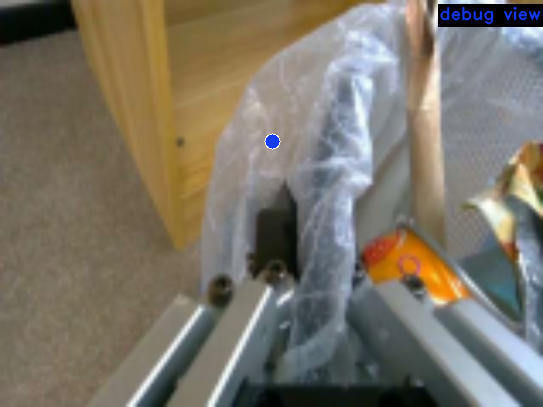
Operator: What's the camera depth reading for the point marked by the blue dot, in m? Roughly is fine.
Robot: Roughly 0.15 meters from the viewpoint.
